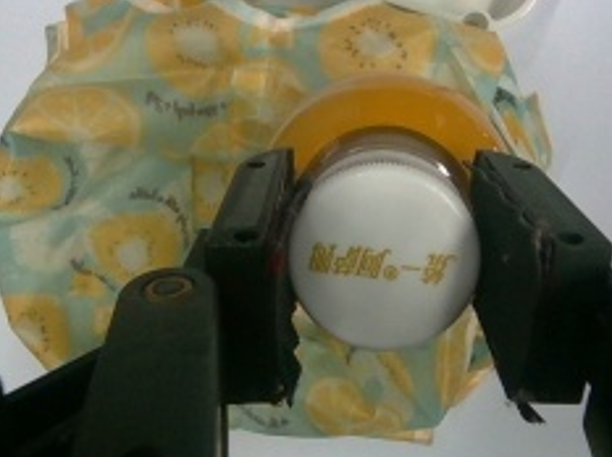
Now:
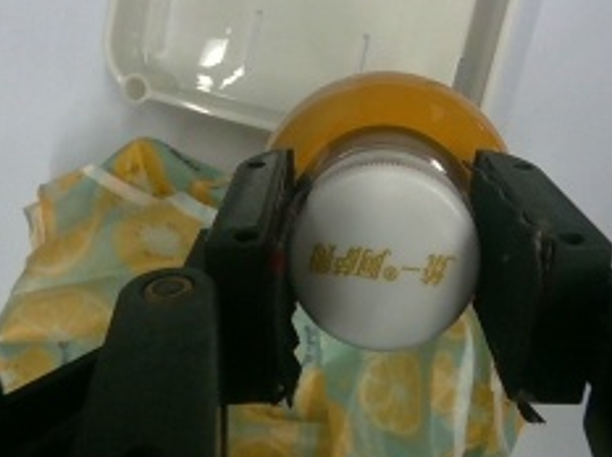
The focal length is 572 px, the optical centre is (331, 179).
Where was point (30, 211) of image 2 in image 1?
[54, 27]
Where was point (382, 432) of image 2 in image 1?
hidden
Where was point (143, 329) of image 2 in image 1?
on the gripper
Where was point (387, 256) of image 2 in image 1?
moved
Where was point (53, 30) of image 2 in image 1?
out of view
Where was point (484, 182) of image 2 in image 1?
on the gripper
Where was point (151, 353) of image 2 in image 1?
on the gripper
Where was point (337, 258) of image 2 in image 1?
moved
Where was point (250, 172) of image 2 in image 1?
on the gripper
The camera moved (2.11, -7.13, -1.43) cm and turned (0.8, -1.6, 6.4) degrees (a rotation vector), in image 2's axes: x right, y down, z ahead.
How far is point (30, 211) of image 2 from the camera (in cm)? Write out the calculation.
Same point in image 1: (54, 27)
Lens distortion: small
Without the rotation = (54, 27) rotated by (-0.8, 1.6, -6.4) degrees = (60, 68)
Disparity in y = 68 - 211 = -143 px
Pixels from centre = 68 - 179 = -111 px
Depth = (focal length · move down - pixels from centre · move ahead) / disparity = (572 · (-7.13) - (-111) · (-1.43)) / (-143) = (-4078.36 - 158.73) / (-143) = -4237.09 / (-143) = 29.6 cm
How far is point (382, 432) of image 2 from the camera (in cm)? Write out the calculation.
Same point in image 1: hidden, so can't triangulate
Depth by eye ≈ 28.8 cm
